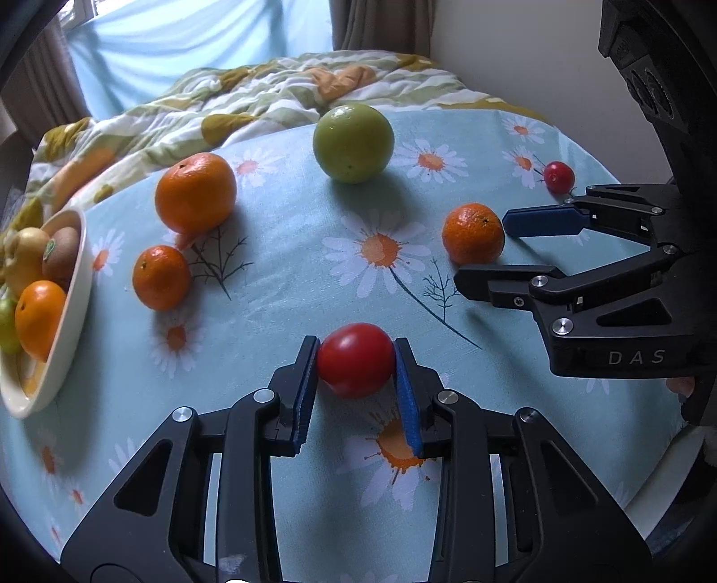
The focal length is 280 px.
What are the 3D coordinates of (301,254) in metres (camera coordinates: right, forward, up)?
(-0.031, 0.157, 0.011)

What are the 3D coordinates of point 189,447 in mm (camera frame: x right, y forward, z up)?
(-43, 51, -45)

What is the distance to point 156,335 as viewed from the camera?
0.425 ft

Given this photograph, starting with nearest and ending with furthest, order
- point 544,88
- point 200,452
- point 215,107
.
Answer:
point 200,452 → point 544,88 → point 215,107

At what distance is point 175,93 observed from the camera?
27.90 inches

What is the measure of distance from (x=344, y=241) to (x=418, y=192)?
6.6 centimetres

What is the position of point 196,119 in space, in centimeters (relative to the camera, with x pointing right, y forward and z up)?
(-38.3, 50.7, 37.0)

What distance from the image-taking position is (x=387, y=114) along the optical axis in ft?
0.796

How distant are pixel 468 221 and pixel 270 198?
0.421 ft

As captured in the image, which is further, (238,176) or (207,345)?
(238,176)

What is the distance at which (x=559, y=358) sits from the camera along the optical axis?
6.9 cm

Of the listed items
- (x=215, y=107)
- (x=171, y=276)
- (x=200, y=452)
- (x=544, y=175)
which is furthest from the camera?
(x=215, y=107)

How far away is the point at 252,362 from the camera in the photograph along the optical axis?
12.5 centimetres

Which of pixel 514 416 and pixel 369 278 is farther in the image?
pixel 369 278

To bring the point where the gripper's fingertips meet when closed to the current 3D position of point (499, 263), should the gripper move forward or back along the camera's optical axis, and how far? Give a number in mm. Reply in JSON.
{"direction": "forward", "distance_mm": 23}

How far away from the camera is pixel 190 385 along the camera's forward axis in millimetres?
117

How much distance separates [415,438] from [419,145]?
8.49 inches

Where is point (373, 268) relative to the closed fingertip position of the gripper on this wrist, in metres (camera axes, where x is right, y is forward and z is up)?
(0.009, 0.021, 0.038)

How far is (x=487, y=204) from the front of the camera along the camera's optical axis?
7.00 inches

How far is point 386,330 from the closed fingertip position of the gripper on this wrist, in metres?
0.017

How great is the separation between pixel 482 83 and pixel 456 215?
100.5 centimetres

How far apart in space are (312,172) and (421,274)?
11.1 cm

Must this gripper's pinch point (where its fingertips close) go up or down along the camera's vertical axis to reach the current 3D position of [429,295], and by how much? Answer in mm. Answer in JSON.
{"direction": "up", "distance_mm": 23}

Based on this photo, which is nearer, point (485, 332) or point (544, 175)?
point (485, 332)

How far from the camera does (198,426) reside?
61mm

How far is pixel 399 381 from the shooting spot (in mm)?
98

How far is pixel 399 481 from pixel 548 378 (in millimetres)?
95
